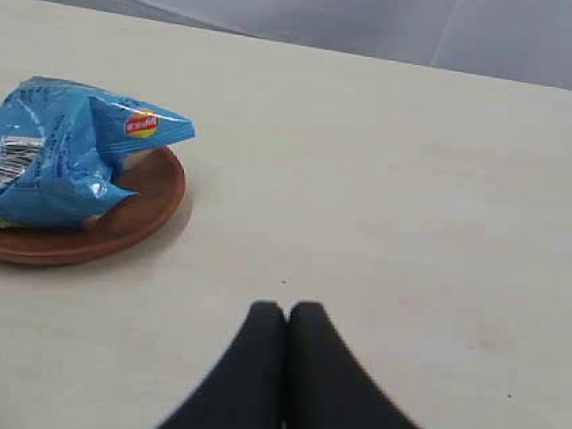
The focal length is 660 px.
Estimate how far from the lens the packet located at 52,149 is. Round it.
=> ~38 cm
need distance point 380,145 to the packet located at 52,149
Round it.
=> ~27 cm
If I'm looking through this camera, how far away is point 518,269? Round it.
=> ~44 cm
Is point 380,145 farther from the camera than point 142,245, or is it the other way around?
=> point 380,145
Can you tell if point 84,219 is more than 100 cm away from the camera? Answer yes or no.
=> no
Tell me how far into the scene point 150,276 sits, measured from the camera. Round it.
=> ~39 cm
